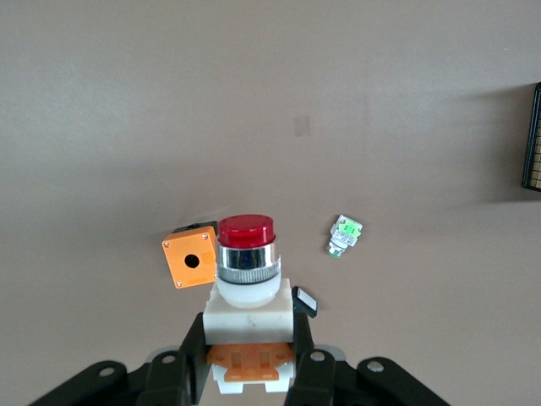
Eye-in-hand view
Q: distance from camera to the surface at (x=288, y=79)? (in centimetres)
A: 47.7 centimetres.
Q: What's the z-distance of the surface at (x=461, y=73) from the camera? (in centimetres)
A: 47.5 centimetres.
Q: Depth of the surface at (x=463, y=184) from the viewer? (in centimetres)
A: 51.3 centimetres.
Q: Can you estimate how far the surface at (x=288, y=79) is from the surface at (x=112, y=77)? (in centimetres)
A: 25.8 centimetres.
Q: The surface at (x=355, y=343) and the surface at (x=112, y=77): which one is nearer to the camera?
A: The surface at (x=112, y=77).
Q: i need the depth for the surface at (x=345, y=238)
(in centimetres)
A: 50.6 centimetres.
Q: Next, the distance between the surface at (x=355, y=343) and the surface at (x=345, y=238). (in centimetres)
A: 21.1 centimetres.
